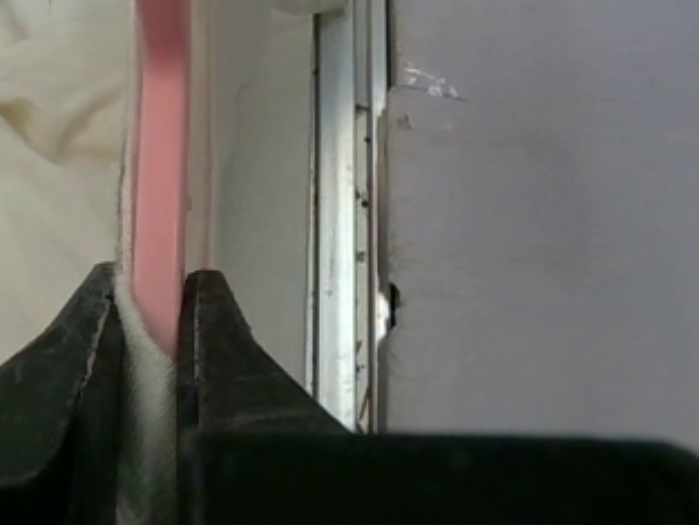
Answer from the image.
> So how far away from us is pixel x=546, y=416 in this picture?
Estimated at 47.0 centimetres.
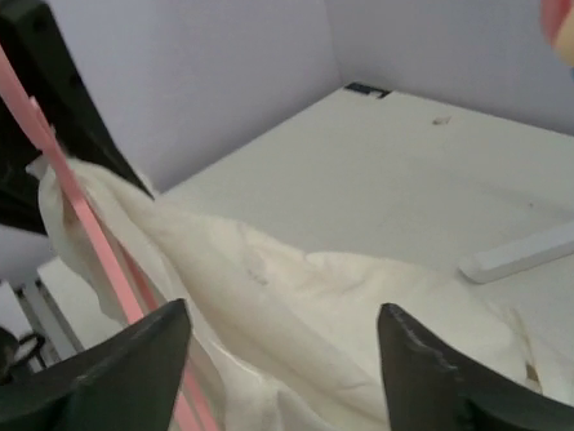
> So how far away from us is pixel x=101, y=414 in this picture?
Estimated at 8.9 centimetres.
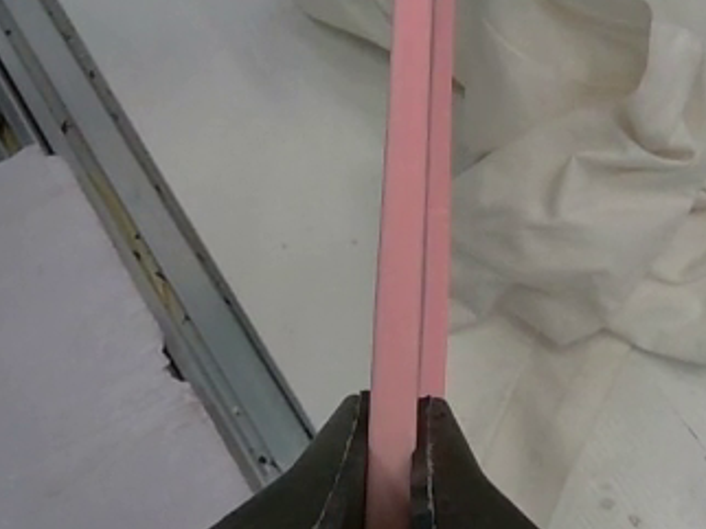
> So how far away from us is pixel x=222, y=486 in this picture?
Estimated at 42.9 centimetres.
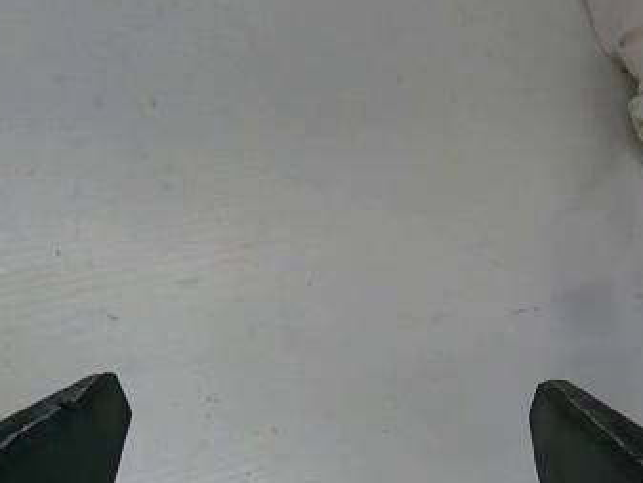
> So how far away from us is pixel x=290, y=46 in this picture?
Estimated at 39.3 centimetres.
